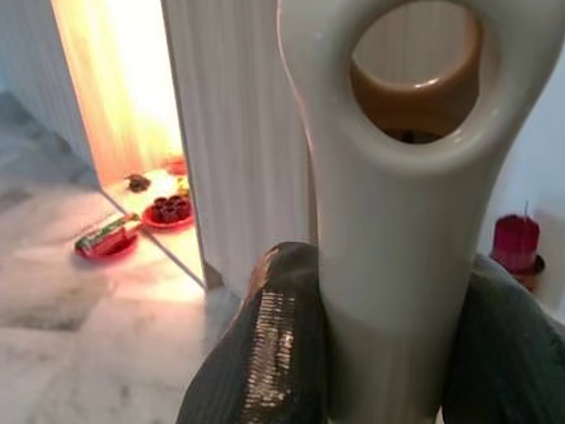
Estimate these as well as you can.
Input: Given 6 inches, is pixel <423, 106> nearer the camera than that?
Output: Yes
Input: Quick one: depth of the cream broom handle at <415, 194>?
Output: About 2.3 inches
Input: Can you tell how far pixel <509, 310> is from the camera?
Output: About 2.7 inches
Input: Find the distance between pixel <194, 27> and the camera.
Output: About 35.5 inches
